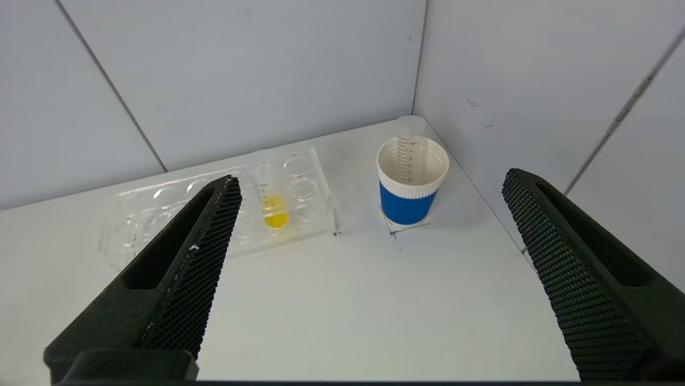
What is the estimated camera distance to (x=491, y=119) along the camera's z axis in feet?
1.282

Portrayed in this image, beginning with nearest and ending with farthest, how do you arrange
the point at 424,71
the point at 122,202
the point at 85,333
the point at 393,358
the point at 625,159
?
1. the point at 85,333
2. the point at 625,159
3. the point at 393,358
4. the point at 122,202
5. the point at 424,71

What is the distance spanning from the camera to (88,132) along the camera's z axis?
17.06 inches

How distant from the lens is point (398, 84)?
0.533m

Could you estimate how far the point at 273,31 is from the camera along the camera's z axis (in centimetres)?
41.7

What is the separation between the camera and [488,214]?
1.428 feet

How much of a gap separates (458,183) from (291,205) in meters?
0.223

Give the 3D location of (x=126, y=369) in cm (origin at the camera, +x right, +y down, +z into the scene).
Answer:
(-3.7, 2.9, 5.9)

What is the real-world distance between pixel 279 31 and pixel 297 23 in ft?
0.079

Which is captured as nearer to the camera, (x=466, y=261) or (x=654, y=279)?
(x=654, y=279)

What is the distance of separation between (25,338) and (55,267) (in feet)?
0.265

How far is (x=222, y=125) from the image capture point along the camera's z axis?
0.486 metres

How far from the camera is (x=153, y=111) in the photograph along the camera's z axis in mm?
440

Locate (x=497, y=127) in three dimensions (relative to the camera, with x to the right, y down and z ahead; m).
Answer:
(0.168, -0.077, 0.382)

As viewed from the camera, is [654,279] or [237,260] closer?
[654,279]

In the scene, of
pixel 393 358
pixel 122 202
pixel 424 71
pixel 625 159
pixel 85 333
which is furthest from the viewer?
pixel 424 71

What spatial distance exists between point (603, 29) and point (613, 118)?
0.205 ft

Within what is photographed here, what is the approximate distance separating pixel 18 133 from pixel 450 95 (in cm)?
53.1

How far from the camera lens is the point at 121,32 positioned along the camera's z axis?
36.6 centimetres

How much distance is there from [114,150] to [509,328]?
0.524 meters

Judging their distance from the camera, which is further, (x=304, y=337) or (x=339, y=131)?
(x=339, y=131)

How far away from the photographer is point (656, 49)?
215 millimetres

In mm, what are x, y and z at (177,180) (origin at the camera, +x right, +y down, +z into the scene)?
(-230, -24, 478)
